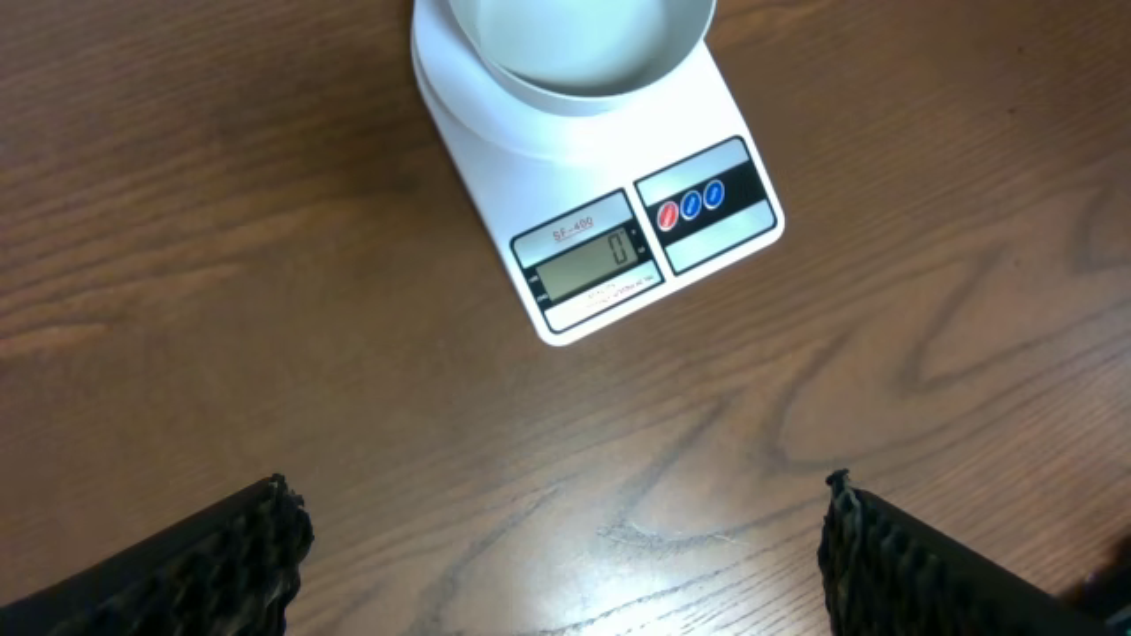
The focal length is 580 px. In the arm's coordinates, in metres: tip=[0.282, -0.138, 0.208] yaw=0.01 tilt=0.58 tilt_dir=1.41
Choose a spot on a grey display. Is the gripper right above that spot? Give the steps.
Grey display: pixel (603, 257)
Going straight down, the gripper lands at: (522, 426)
Offset right in the picture ~ 0.040 m
Offset up in the picture ~ 0.090 m
Picture right, in the arm's axes = (cos(yaw), sin(yaw)) = (cos(0.01), sin(0.01)) = (1.000, 0.010)
Picture up, in the arm's axes = (-sin(yaw), cos(yaw)) = (-0.010, 1.000)
Move = offset right * picture right + offset up * picture up = 0.040 * (1.000, 0.010) + 0.090 * (-0.010, 1.000) = (0.039, 0.090) m
New position = tip + move = (0.282, -0.138) + (0.039, 0.090) = (0.321, -0.048) m
Length of the move = sqrt(0.039**2 + 0.090**2) = 0.098 m
Lined up (within 0.02 m)? 0.098 >= 0.02, so no
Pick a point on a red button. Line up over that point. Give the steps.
Red button: pixel (668, 211)
Going straight down, the gripper lands at: (522, 426)
Offset right in the picture ~ 0.075 m
Offset up in the picture ~ 0.115 m
Picture right, in the arm's axes = (cos(yaw), sin(yaw)) = (cos(0.01), sin(0.01)) = (1.000, 0.010)
Picture up, in the arm's axes = (-sin(yaw), cos(yaw)) = (-0.010, 1.000)
Move = offset right * picture right + offset up * picture up = 0.075 * (1.000, 0.010) + 0.115 * (-0.010, 1.000) = (0.074, 0.116) m
New position = tip + move = (0.282, -0.138) + (0.074, 0.116) = (0.356, -0.022) m
Length of the move = sqrt(0.074**2 + 0.116**2) = 0.138 m
Lined up before moving (within 0.02 m)? 0.138 >= 0.02, so no
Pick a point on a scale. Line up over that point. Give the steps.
Scale: pixel (626, 200)
Going straight down, the gripper lands at: (522, 426)
Offset right in the picture ~ 0.051 m
Offset up in the picture ~ 0.119 m
Picture right, in the arm's axes = (cos(yaw), sin(yaw)) = (cos(0.01), sin(0.01)) = (1.000, 0.010)
Picture up, in the arm's axes = (-sin(yaw), cos(yaw)) = (-0.010, 1.000)
Move = offset right * picture right + offset up * picture up = 0.051 * (1.000, 0.010) + 0.119 * (-0.010, 1.000) = (0.050, 0.120) m
New position = tip + move = (0.282, -0.138) + (0.050, 0.120) = (0.332, -0.018) m
Length of the move = sqrt(0.050**2 + 0.120**2) = 0.130 m
Lined up before moving (within 0.02 m)? 0.130 >= 0.02, so no
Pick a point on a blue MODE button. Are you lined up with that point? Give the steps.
Blue MODE button: pixel (716, 193)
Going straight down, the gripper lands at: (522, 426)
Offset right in the picture ~ 0.101 m
Offset up in the picture ~ 0.126 m
Picture right, in the arm's axes = (cos(yaw), sin(yaw)) = (cos(0.01), sin(0.01)) = (1.000, 0.010)
Picture up, in the arm's axes = (-sin(yaw), cos(yaw)) = (-0.010, 1.000)
Move = offset right * picture right + offset up * picture up = 0.101 * (1.000, 0.010) + 0.126 * (-0.010, 1.000) = (0.100, 0.127) m
New position = tip + move = (0.282, -0.138) + (0.100, 0.127) = (0.382, -0.011) m
Length of the move = sqrt(0.100**2 + 0.127**2) = 0.162 m
Lined up (within 0.02 m)? 0.162 >= 0.02, so no
